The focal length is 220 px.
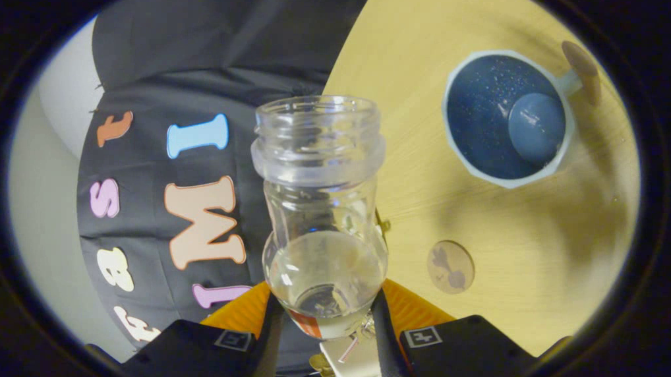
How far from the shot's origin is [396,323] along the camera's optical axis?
8.0 centimetres

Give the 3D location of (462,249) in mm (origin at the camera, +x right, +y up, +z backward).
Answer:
(155, -84, -222)

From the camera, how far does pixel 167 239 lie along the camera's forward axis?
61.8cm

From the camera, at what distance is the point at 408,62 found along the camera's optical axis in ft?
0.897

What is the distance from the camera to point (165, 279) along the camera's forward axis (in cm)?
57.8

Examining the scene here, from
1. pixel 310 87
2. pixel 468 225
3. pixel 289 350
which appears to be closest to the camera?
pixel 468 225

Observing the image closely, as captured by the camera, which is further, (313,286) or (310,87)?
(310,87)

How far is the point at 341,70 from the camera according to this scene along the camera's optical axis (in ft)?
1.623

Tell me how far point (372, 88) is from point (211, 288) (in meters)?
0.865

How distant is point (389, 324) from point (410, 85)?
33.6 cm

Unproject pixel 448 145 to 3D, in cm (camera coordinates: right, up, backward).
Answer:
(14.0, 6.2, -23.7)

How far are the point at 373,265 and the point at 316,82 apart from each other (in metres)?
1.005

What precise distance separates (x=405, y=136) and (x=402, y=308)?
0.284 meters

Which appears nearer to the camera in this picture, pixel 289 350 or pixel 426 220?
pixel 426 220

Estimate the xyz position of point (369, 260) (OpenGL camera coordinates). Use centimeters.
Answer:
(1.6, -3.9, -9.8)

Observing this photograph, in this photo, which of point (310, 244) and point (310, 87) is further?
point (310, 87)

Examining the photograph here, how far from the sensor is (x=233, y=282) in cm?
64.5

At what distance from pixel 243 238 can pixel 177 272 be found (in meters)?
0.335

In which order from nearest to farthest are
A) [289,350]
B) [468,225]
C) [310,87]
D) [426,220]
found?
[468,225] < [426,220] < [289,350] < [310,87]

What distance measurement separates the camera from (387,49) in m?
0.312

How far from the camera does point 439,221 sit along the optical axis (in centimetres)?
25.9

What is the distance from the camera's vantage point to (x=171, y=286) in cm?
57.7

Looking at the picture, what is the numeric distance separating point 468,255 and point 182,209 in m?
0.852
